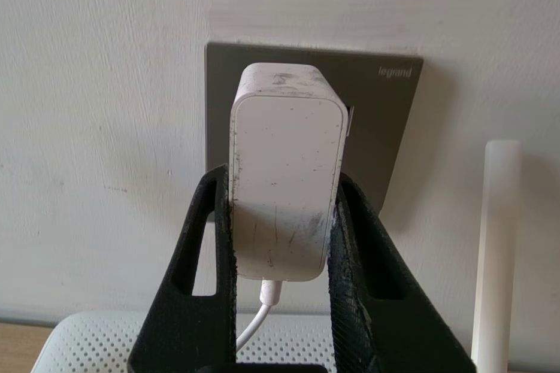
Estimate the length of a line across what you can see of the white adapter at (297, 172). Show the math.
Real span: about 2.9 cm
Endpoints: (230, 167), (338, 176)
Apparent span = sqrt((338 - 230)^2 + (176 - 167)^2) = 108 px
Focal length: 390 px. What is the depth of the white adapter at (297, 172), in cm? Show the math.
Distance from the camera = focal length * real span / apparent span = 390 * 2.9 / 108 = 10.5 cm
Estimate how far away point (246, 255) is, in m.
0.120
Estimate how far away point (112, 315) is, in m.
0.252
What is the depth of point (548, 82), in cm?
17.2
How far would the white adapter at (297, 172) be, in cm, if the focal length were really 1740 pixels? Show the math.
Distance from the camera = focal length * real span / apparent span = 1740 * 2.9 / 108 = 46.7 cm
